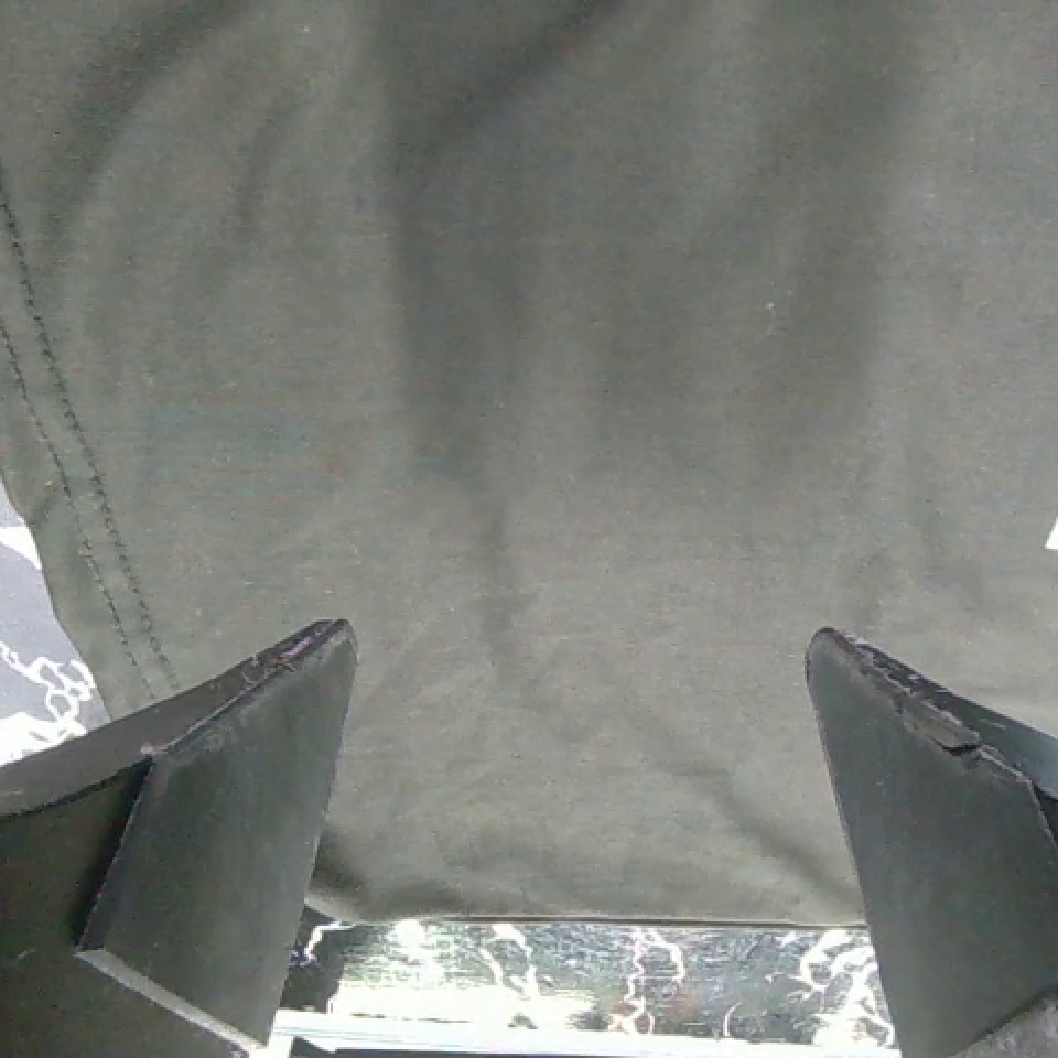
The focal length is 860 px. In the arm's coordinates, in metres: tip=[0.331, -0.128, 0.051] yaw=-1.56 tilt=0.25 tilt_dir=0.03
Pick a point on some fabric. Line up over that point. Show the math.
Fabric: pixel (598, 351)
Spot straight below the gripper: (586, 514)
Error right in the image ≈ 0.001 m
Error up in the image ≈ 0.037 m
Image right, in the arm's axes = (cos(yaw), sin(yaw)) = (cos(-1.56), sin(-1.56)) = (0.011, -1.000)
Image up, in the arm's axes = (-sin(yaw), cos(yaw)) = (1.000, 0.011)
Move = error right * image right + error up * image up = 0.001 * (0.011, -1.000) + 0.037 * (1.000, 0.011) = (0.037, -0.001) m
Goal = tip + move = (0.331, -0.128) + (0.037, -0.001) = (0.368, -0.129) m
Distance to move = sqrt(0.037^2 + (-0.001)^2) = 0.037 m
Lined up already (within 0.02 m)? 0.037 >= 0.02, so no
